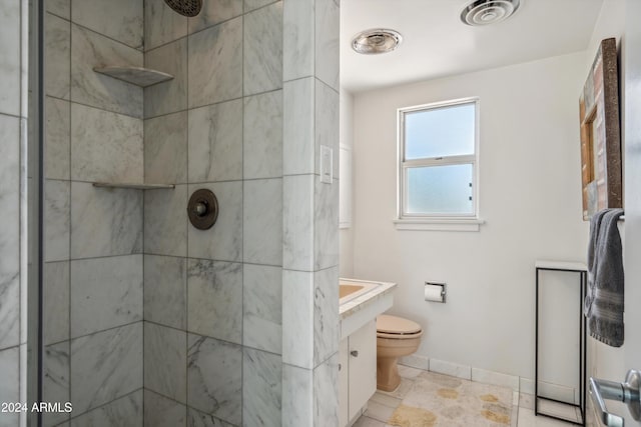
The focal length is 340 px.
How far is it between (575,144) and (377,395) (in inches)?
87.2

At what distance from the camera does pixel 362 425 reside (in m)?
2.13

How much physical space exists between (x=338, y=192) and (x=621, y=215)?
3.09 ft

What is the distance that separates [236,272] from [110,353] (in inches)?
27.0

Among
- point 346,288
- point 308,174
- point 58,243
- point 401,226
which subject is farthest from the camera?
point 401,226

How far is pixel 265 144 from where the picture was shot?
1222mm

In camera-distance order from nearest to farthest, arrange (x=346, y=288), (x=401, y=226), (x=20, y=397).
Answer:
(x=20, y=397) → (x=346, y=288) → (x=401, y=226)

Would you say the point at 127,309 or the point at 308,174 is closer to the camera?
the point at 308,174

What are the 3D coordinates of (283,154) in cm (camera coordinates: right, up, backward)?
(-12, 19, -113)

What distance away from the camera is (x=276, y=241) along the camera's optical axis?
119 cm

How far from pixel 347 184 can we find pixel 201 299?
6.35 feet

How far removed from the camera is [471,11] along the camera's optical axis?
184cm

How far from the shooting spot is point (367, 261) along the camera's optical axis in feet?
10.3

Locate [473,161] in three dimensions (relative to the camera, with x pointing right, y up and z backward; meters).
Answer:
(1.22, 0.41, -2.75)

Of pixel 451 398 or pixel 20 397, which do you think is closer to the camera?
pixel 20 397

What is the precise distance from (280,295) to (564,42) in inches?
94.2

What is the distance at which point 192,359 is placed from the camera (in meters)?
1.38

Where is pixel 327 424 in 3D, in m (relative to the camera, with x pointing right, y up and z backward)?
(0.02, -0.70, -1.14)

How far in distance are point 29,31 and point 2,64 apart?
0.27 ft

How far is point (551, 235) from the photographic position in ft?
7.95

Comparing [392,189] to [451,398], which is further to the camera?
[392,189]

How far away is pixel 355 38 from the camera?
7.09ft

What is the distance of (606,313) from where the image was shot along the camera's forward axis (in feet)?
3.71
